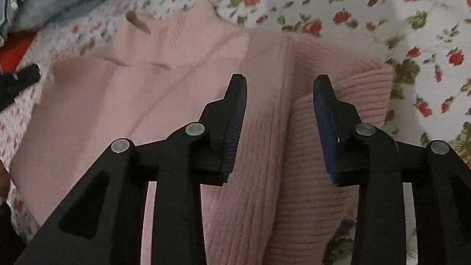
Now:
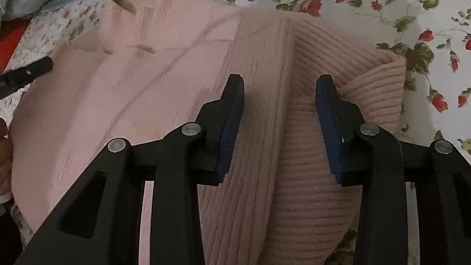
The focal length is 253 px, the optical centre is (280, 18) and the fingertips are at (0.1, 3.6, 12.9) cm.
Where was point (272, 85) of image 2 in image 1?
[276, 95]
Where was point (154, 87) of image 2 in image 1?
[166, 101]
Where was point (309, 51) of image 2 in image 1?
[312, 67]
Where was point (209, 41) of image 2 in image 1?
[220, 59]
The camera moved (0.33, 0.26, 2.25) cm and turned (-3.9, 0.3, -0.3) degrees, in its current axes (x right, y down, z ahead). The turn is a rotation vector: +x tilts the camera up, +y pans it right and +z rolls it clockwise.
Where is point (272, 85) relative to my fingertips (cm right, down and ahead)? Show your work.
Same point in image 1: (276, 95)
Lens distortion: small
With the camera's turn undone = (276, 95) rotated by (3.9, -0.3, 0.3) degrees = (274, 77)
Disparity in y = 77 - 85 = -8 px, too small to triangulate
Depth by eye: about 10.9 cm
Right of the camera = (x - centre x) * depth / focal length = (272 - 280) * 10.9 / 253 = -0.3 cm
Down from the camera = (y - centre y) * depth / focal length = (85 - 18) * 10.9 / 253 = 2.9 cm
Offset = (right, down, depth) - fingertips = (-0.3, 2.9, 10.9) - (0.1, 3.6, 12.9) = (-0.4, -0.7, -2.0) cm
Would the fingertips close on that exact spot? maybe
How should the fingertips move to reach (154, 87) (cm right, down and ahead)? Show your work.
Same point in image 1: (166, 101)
Lens distortion: too large to triangulate
Depth by eye: about 14.3 cm
Right of the camera: about -8.0 cm
Down from the camera: about 4.4 cm
Offset = (right, down, depth) - fingertips = (-8.0, 4.4, 14.3) - (0.1, 3.6, 12.9) = (-8.1, 0.8, 1.4) cm
Would the fingertips close on that exact spot? no
